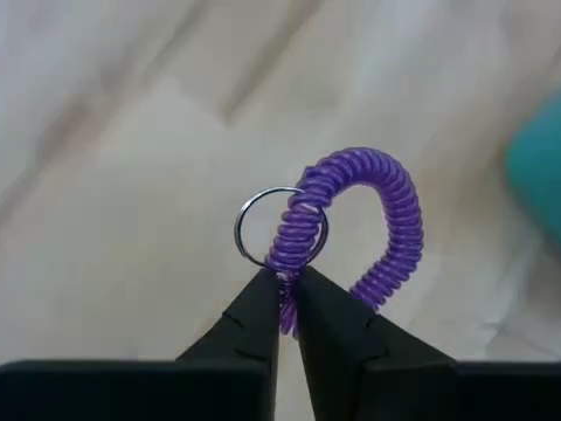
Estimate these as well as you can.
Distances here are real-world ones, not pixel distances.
How far is it from the point at (66, 263) over to the point at (341, 302)? Answer: 13.3 cm
Please determine how far apart the point at (276, 202) and the point at (133, 267) are. Answer: 7.3 cm
Which has the larger distance to the camera, the point at (341, 302) or the point at (302, 108)? Answer: the point at (302, 108)
From the camera, how far is the point at (133, 267)? Answer: 16.7 cm
Of the point at (274, 166) and the point at (66, 263), which lies nearer to the camera? Answer: the point at (66, 263)
Guess how far the point at (189, 248) is from the lens. Answer: 17.4 cm
camera to the point at (276, 202) distance pls Answer: 18.6 cm
